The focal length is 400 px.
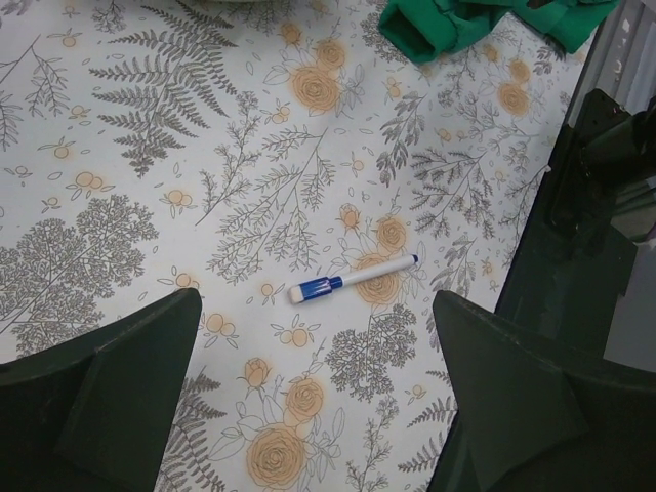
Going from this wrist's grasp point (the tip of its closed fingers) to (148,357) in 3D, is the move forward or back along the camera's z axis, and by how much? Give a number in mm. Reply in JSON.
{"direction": "back", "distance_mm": 43}

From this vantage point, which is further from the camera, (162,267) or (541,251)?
(541,251)

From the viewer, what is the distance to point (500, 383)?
9.5cm

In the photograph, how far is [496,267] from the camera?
1.184 ft

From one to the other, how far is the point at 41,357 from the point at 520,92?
18.76 inches

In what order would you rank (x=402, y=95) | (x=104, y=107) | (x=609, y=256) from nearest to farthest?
1. (x=104, y=107)
2. (x=402, y=95)
3. (x=609, y=256)

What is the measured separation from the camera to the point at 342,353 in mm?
298

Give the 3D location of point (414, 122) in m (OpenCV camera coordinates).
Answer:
(0.088, -0.118, 0.371)

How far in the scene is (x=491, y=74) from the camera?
41.8 centimetres

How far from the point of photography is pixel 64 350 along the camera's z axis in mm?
88

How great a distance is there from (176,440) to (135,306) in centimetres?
8.9

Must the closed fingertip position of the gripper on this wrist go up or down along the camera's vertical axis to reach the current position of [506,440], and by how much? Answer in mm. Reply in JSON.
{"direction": "down", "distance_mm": 26}

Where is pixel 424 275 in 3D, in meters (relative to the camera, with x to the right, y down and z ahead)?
(0.088, 0.021, 0.336)

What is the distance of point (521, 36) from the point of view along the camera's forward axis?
17.60 inches

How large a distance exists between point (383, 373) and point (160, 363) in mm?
221

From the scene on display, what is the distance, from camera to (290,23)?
35.5 centimetres

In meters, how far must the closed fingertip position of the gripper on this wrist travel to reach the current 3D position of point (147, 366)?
0.064

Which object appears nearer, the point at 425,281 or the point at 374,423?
the point at 374,423

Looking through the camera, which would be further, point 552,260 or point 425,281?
point 552,260

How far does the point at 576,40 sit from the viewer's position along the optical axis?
0.441 m

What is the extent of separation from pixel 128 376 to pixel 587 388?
0.312 feet

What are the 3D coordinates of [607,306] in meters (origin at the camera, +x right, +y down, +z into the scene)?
(0.282, 0.056, 0.390)

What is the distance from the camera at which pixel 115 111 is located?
0.289m

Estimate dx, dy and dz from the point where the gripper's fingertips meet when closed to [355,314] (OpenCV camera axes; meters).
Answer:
(0.028, 0.031, 0.159)

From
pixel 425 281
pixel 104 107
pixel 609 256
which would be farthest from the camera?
pixel 609 256

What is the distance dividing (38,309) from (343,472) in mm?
227

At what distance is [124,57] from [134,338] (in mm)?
281
